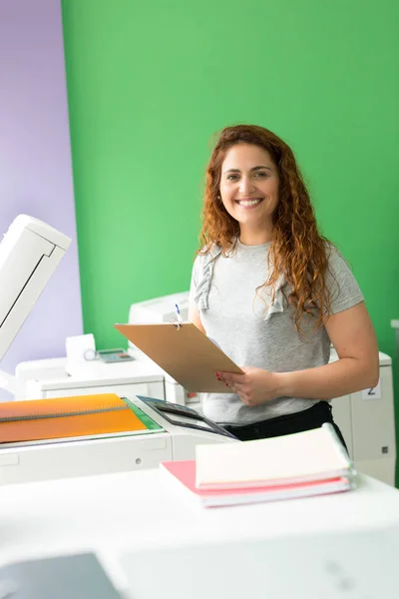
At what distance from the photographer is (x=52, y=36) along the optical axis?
137 inches

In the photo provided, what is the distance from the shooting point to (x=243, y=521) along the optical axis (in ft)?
3.61

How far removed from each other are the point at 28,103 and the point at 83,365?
3.90 feet

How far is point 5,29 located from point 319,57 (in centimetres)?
145

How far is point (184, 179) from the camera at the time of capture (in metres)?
3.72

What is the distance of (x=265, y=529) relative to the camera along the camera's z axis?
3.50 ft

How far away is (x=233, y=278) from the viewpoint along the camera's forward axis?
203cm

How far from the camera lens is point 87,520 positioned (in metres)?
1.14

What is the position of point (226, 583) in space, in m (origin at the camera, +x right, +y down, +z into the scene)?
(0.03, 0.33, 0.92)

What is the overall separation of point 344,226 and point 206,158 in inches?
29.5

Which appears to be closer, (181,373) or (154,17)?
(181,373)

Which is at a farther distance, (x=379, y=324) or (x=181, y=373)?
(x=379, y=324)

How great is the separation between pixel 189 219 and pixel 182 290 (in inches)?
13.1

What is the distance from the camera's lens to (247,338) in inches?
77.0

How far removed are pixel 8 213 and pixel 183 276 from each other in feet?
2.76

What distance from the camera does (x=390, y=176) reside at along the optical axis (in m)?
3.91

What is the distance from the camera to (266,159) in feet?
6.71

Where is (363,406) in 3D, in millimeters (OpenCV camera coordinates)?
(664, 434, 3246)

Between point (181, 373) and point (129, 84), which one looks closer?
point (181, 373)

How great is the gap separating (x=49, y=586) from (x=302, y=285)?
1.12 meters

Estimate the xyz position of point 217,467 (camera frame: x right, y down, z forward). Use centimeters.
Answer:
(3, 26, 124)

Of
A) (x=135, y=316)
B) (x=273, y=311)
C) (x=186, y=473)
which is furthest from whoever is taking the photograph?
(x=135, y=316)

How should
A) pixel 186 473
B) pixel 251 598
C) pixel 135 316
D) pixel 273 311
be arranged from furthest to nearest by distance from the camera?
pixel 135 316 > pixel 273 311 > pixel 186 473 > pixel 251 598
